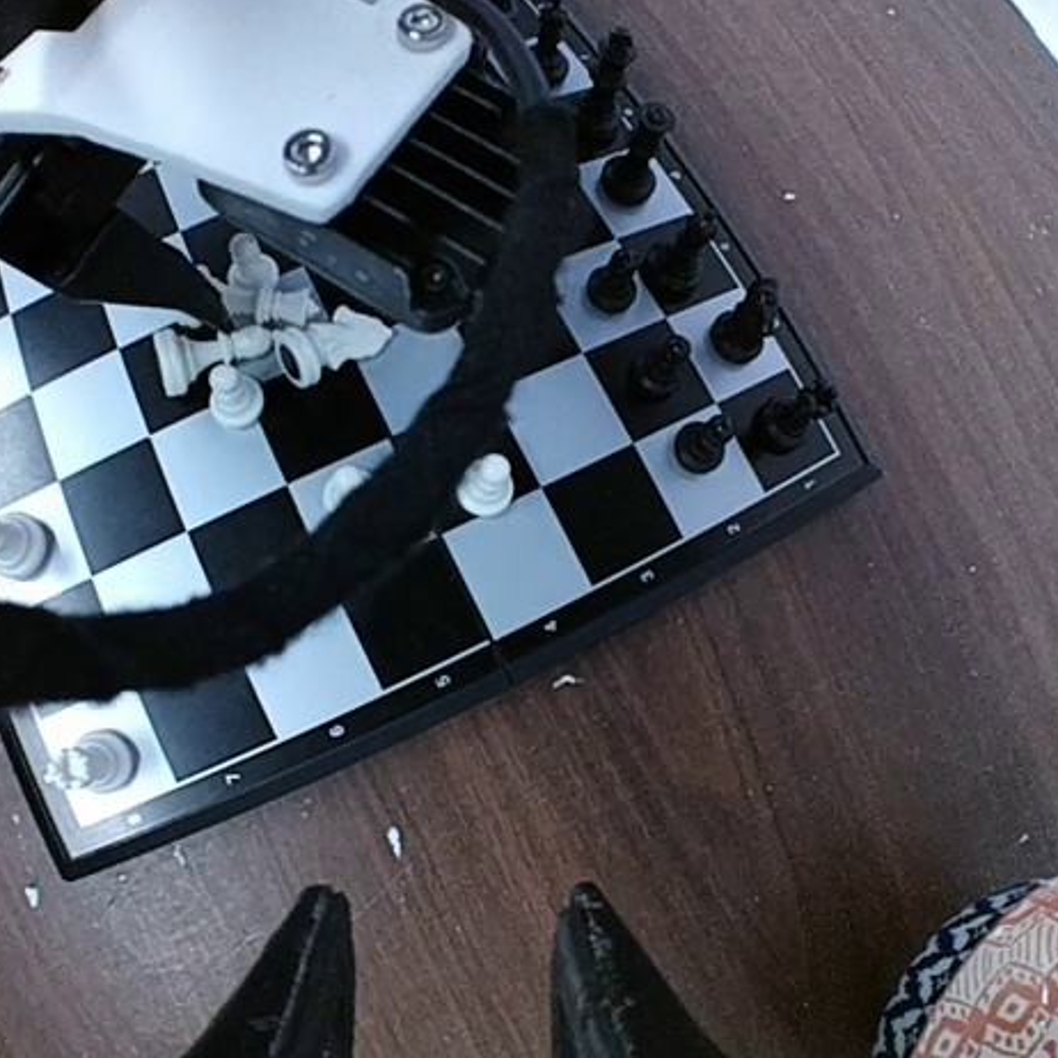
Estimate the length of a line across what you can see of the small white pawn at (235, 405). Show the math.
Physical size ≈ 1.7 cm
Edges: (235, 369), (235, 429)
Apparent size = 429 - 369 = 60 px
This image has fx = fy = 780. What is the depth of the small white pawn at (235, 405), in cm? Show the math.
Depth = focal length * physical size / apparent size = 780 * 1.7 / 60 = 22.1 cm
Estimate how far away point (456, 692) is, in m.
0.206
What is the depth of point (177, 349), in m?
0.211
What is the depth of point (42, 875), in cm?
20.0
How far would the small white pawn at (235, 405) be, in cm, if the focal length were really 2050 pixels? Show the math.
Depth = focal length * physical size / apparent size = 2050 * 1.7 / 60 = 58.1 cm
